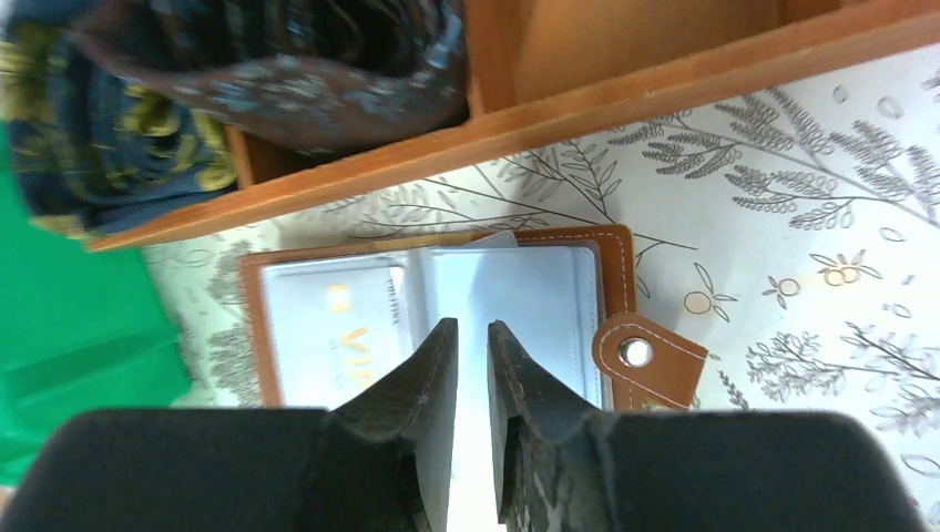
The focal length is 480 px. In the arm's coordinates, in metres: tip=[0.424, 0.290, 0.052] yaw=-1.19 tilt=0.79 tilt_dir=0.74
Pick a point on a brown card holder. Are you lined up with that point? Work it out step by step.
Brown card holder: at (657, 385)
Spot straight below the gripper: (497, 311)
Offset right in the image: about 0.055 m
Offset up in the image: about -0.016 m
Image right, in the arm's axes = (cos(yaw), sin(yaw)) = (cos(-1.19), sin(-1.19)) = (0.372, -0.928)
Image up, in the arm's axes = (-sin(yaw), cos(yaw)) = (0.928, 0.372)
Move = offset right * image right + offset up * image up = 0.055 * (0.372, -0.928) + (-0.016) * (0.928, 0.372) = (0.006, -0.057) m
Target = tip + move = (0.424, 0.290) + (0.006, -0.057) = (0.430, 0.233) m
Distance to move = sqrt(0.006^2 + (-0.057)^2) = 0.057 m
Lined up (within 0.02 m)? 0.057 >= 0.02, so no
